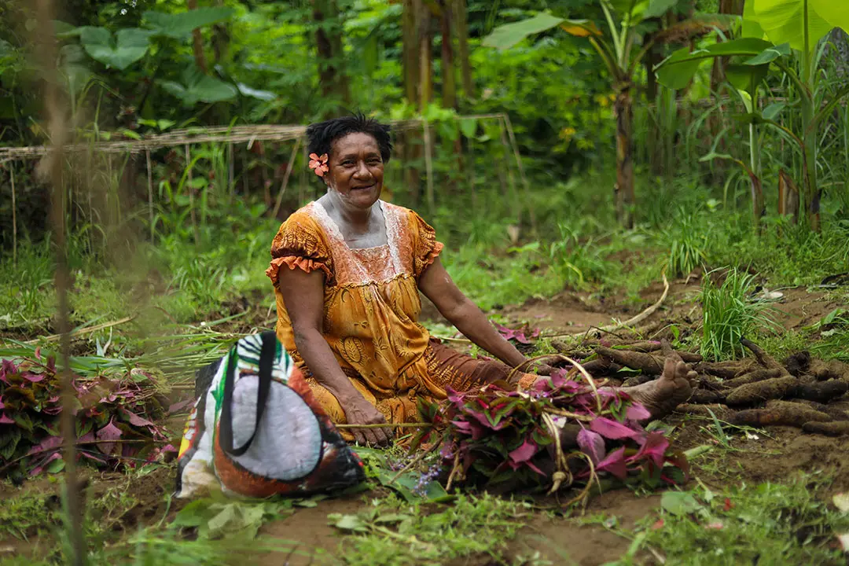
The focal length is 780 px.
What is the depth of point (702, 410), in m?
2.969
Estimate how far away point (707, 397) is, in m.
3.051
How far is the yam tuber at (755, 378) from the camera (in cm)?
307.6
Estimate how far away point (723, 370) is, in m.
3.260
